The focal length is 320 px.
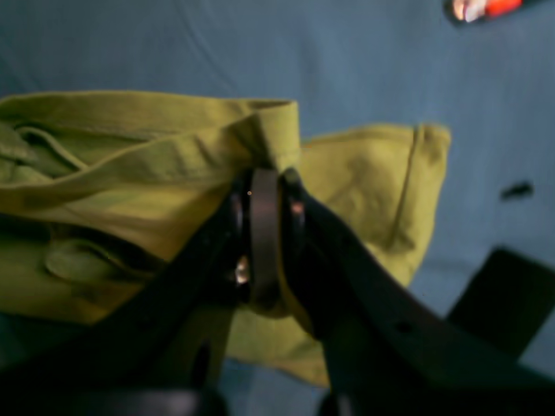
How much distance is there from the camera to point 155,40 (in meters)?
0.243

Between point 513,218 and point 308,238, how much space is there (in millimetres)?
186

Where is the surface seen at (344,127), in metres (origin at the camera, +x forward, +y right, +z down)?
(0.221, 0.047, -0.056)

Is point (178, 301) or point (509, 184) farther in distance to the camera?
point (509, 184)

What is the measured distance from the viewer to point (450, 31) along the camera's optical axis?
0.723ft

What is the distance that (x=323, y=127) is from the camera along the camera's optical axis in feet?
0.730

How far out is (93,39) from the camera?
250mm

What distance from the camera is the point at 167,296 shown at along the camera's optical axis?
6.5 cm

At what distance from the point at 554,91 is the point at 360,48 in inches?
5.20

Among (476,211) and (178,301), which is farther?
(476,211)

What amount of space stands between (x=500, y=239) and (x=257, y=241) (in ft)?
0.618

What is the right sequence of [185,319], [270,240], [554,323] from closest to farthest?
[185,319] → [270,240] → [554,323]

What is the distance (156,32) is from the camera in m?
0.243

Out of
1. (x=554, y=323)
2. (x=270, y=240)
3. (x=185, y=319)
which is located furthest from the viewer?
(x=554, y=323)

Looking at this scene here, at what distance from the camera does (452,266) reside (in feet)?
0.681

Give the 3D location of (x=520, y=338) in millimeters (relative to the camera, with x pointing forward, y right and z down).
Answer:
(188, 145, 78)

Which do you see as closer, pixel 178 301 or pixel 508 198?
pixel 178 301

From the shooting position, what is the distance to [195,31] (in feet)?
0.786

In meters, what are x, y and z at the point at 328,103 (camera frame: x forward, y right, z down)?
(0.224, 0.036, -0.074)

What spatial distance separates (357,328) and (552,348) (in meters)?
0.217

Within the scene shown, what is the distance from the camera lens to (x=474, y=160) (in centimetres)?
21.2

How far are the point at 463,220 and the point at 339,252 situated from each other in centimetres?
17.1

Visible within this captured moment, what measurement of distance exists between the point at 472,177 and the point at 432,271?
0.225 ft
